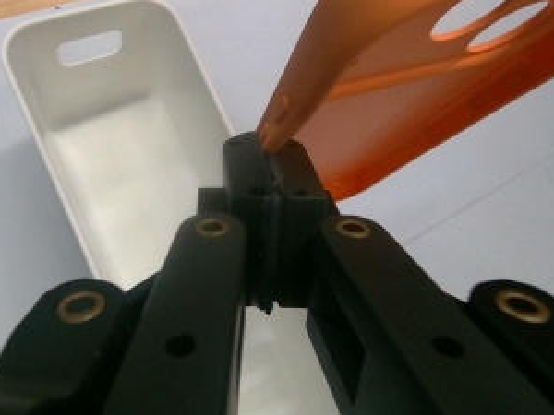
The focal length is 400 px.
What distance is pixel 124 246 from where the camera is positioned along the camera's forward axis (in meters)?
0.269

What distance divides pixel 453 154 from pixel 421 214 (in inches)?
2.86

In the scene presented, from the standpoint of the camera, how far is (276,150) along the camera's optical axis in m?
0.113

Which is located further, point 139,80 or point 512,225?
point 512,225

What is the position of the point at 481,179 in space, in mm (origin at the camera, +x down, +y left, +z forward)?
(-25, -185, 387)

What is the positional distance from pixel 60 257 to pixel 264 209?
220mm

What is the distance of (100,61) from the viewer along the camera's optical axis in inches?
9.76

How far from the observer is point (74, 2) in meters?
0.312

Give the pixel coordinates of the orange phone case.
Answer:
(396, 100)

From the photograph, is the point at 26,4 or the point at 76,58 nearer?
the point at 76,58

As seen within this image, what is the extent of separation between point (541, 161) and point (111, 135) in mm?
400

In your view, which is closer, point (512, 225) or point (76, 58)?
point (76, 58)

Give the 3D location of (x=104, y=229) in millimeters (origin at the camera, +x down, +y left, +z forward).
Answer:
(15, 120, 267)

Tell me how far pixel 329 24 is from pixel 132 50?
0.212m

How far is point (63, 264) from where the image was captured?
0.834 feet

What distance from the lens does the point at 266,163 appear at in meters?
0.106

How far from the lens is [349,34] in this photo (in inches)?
3.17

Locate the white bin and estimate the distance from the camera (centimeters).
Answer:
[119,139], 28.7 centimeters

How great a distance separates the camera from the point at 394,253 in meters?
0.077
